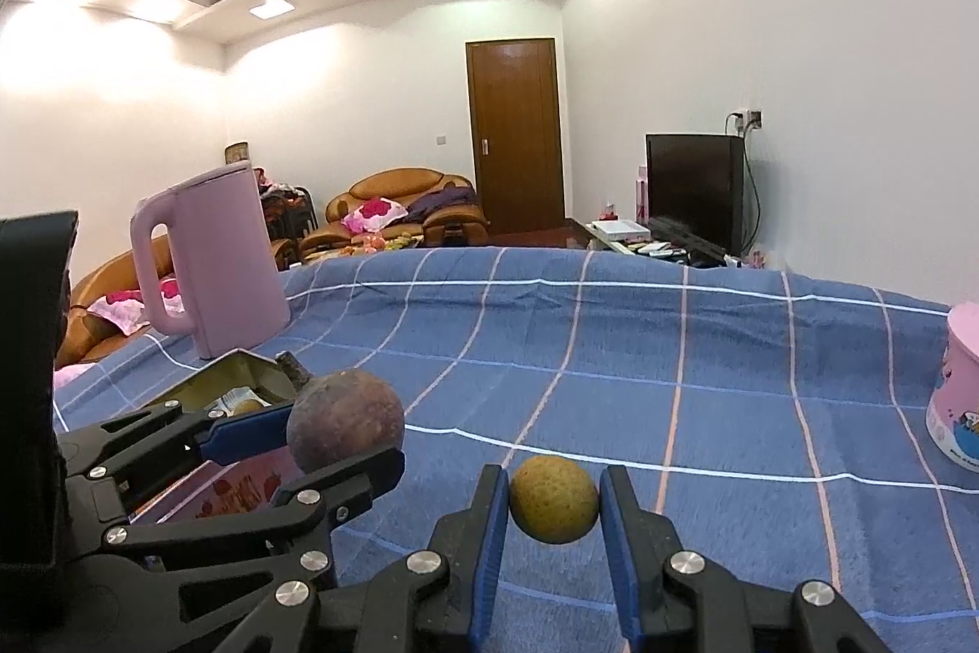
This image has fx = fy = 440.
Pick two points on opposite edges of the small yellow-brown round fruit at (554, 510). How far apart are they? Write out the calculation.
Actual size: about 2.5 cm
Endpoints: (554, 455), (554, 544)
Size in pixels = 544 - 455 = 89 px
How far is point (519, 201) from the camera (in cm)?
422.2
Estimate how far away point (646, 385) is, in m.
0.31
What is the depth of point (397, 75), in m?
3.37
